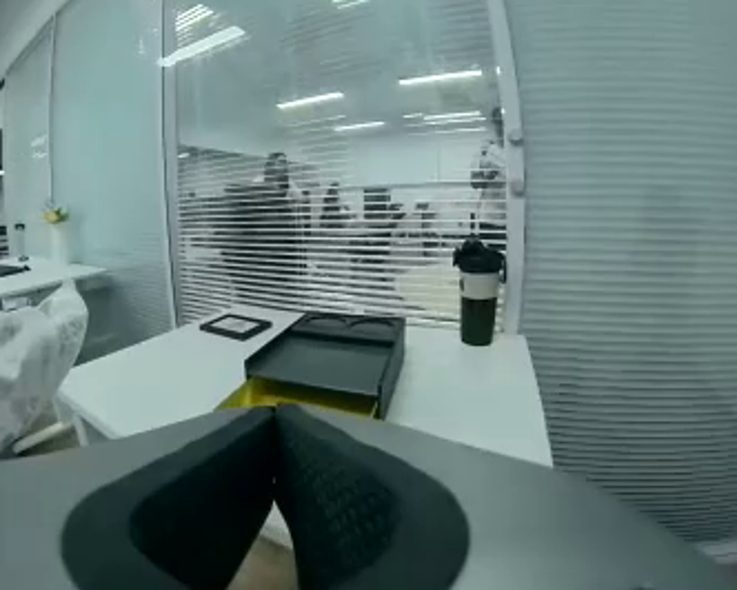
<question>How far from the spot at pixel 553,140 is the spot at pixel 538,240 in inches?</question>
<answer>8.3 inches</answer>
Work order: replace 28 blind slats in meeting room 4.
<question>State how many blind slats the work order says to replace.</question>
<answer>28 slats</answer>
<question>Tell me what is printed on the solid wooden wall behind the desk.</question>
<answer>The wall behind the desk isn't wood; it's glass with horizontal stripes or blinds.</answer>
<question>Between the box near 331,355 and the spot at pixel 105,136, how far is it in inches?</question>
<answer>53.6 inches</answer>
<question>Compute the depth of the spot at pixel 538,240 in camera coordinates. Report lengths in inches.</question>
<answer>27.9 inches</answer>
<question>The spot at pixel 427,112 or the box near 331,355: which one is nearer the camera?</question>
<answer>the box near 331,355</answer>
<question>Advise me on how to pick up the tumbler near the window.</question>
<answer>Grip it gently around its middle and keep it upright in case there is liquid inside.</answer>
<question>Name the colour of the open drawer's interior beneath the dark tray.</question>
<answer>Yellow</answer>
